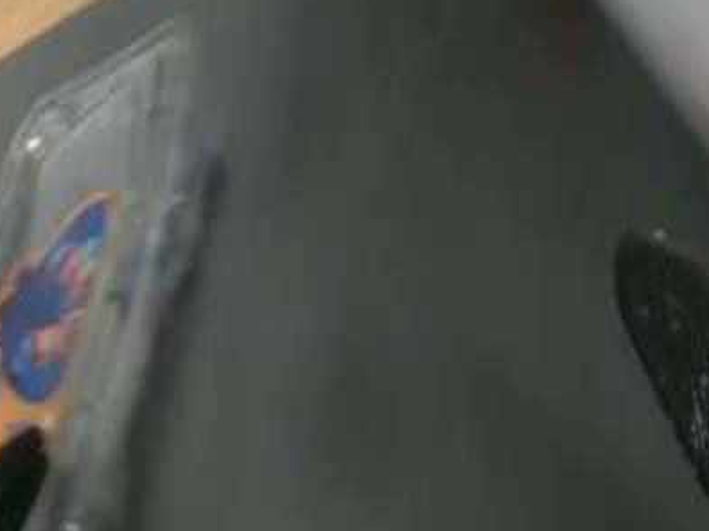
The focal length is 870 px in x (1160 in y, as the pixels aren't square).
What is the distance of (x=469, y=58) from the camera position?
1.064 feet

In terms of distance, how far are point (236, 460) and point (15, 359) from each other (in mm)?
116

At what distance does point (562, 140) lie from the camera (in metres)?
0.282

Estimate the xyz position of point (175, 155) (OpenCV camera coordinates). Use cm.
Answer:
(-7.6, -3.4, 36.1)

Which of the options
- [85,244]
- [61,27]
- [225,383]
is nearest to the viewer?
[225,383]

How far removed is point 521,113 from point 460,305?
0.198 ft

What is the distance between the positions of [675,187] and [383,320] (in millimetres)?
83

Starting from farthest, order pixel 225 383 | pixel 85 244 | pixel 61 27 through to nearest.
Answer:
pixel 61 27, pixel 85 244, pixel 225 383

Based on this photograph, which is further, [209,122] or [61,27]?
[61,27]

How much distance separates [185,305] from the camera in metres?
0.317

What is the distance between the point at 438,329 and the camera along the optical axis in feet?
0.861

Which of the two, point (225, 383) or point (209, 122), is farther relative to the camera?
point (209, 122)

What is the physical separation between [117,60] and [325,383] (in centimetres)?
23.8

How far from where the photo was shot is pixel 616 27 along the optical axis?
0.298 metres

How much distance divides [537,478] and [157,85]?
0.783 ft

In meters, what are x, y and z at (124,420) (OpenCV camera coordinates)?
(-0.079, 0.041, 0.296)

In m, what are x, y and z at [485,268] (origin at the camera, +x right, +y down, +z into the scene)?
(0.036, 0.001, 0.267)

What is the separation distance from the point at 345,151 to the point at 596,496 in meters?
0.142

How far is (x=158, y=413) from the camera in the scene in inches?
11.48

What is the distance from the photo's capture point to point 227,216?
1.099 feet

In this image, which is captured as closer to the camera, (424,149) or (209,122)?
(424,149)

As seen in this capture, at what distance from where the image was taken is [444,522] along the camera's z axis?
22.8 cm

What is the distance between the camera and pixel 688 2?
0.657 ft
